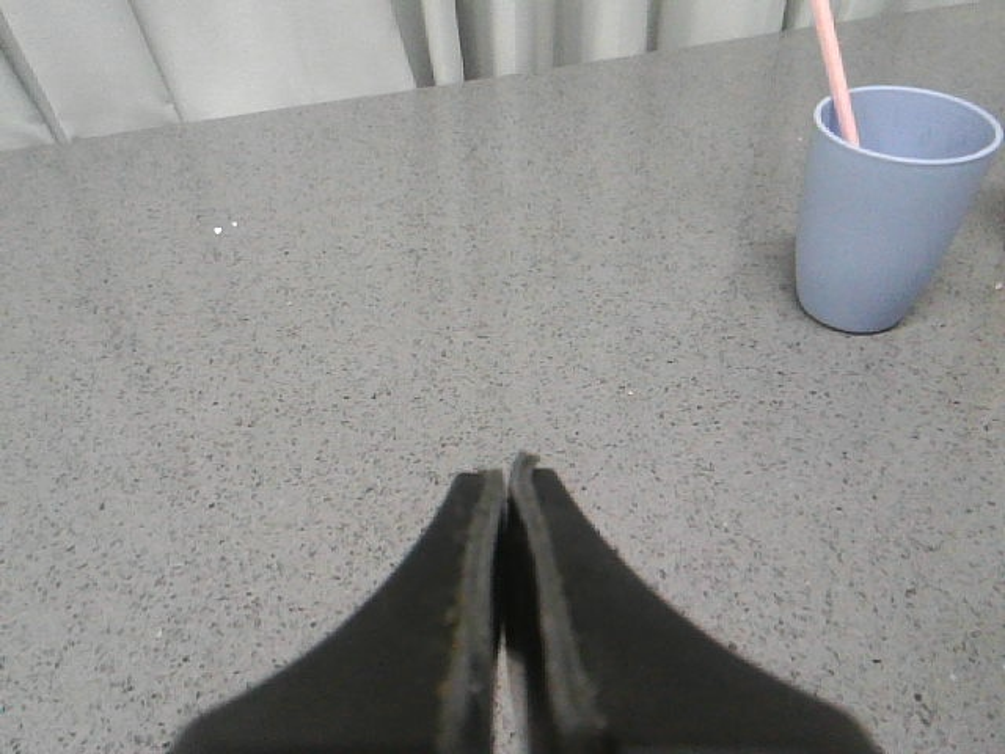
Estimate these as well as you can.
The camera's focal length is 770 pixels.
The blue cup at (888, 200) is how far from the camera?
13.3 in

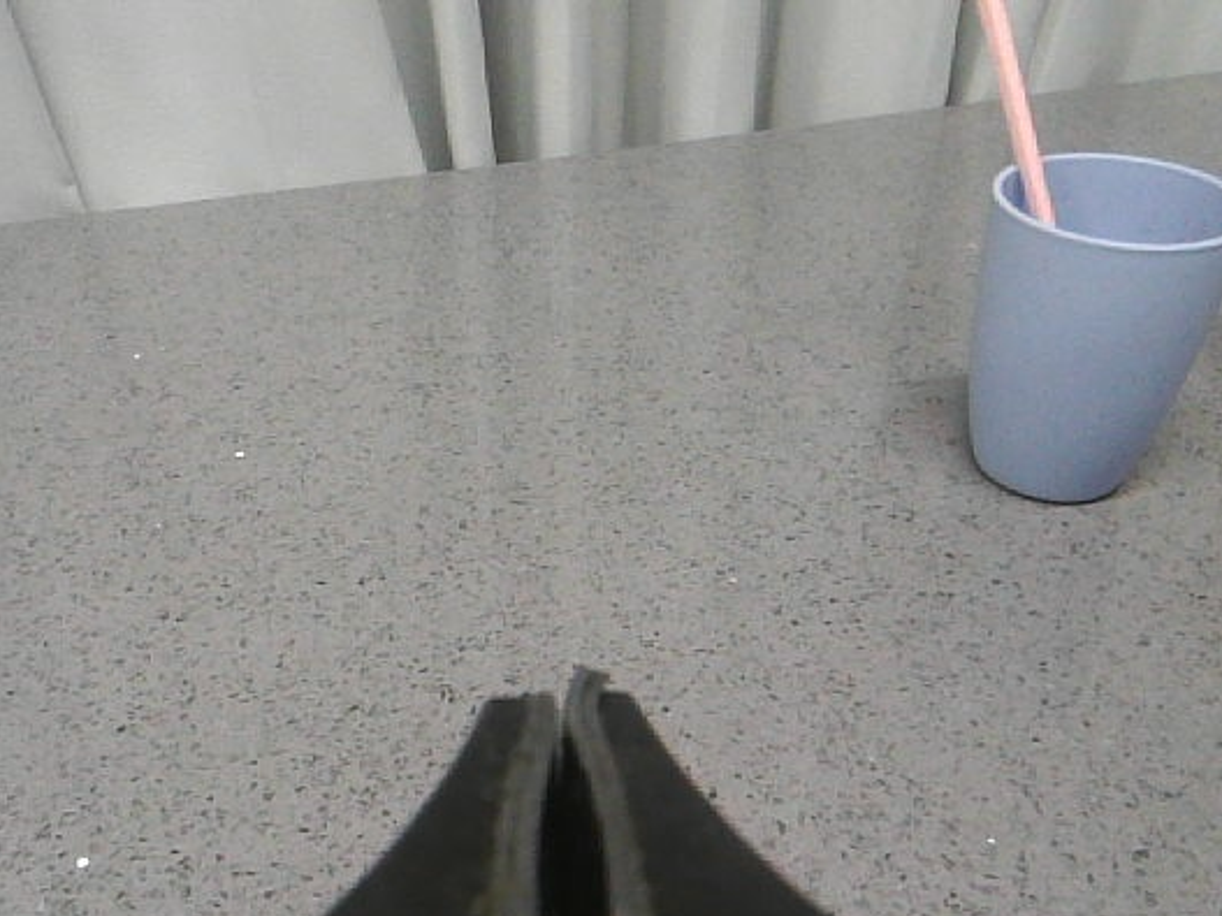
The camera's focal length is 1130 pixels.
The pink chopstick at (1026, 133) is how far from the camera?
14.9 in

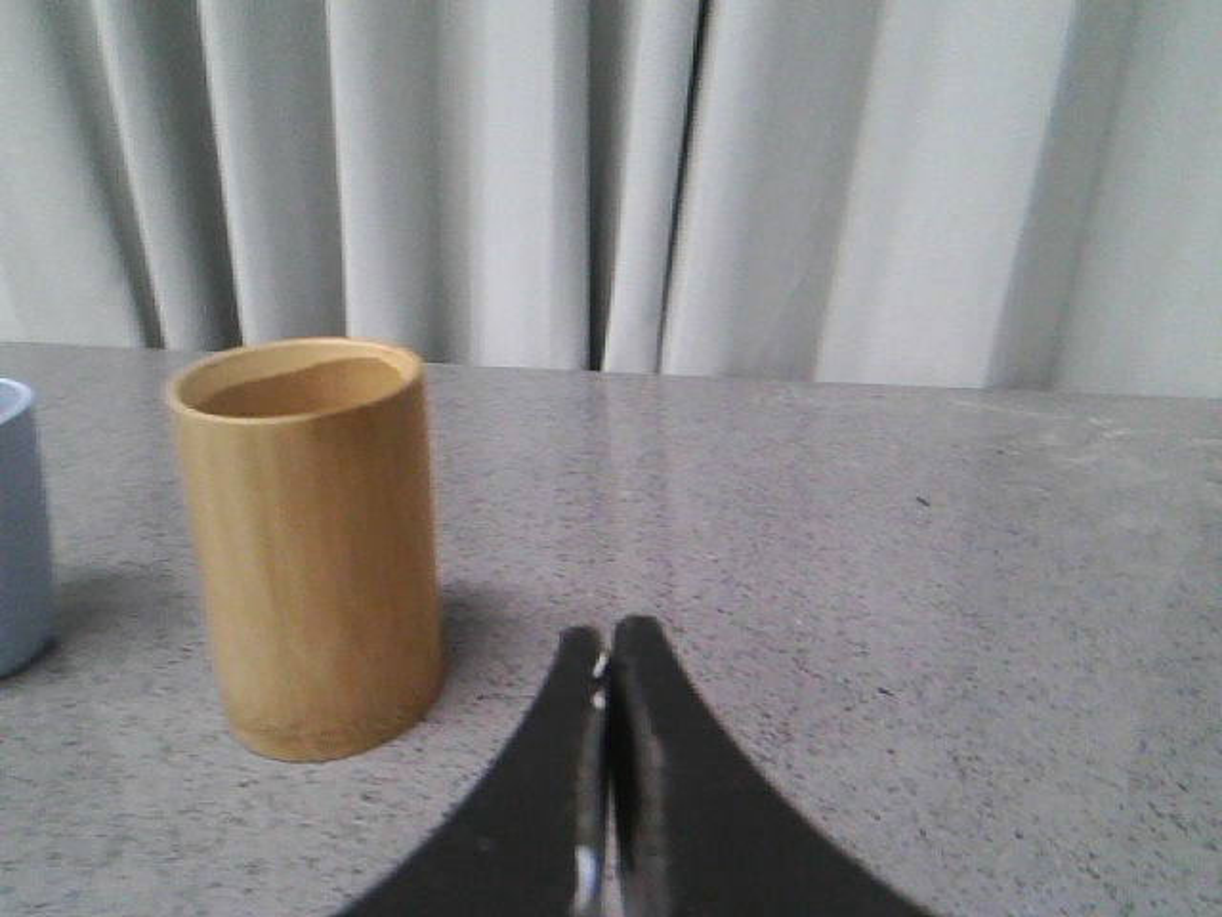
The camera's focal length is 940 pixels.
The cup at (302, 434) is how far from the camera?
10.8 in

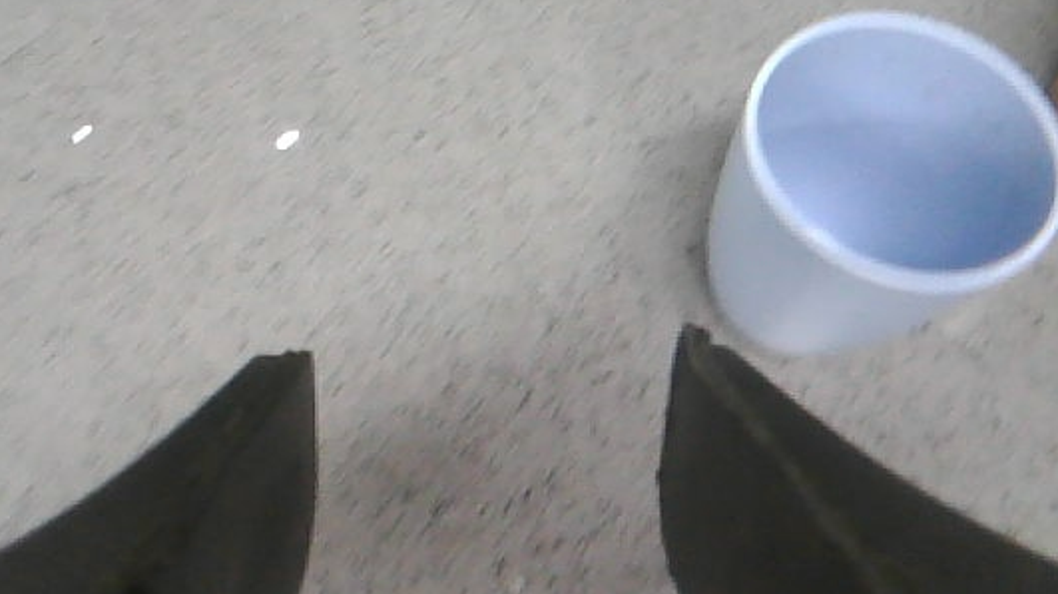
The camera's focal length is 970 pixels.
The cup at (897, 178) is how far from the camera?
11.7 in

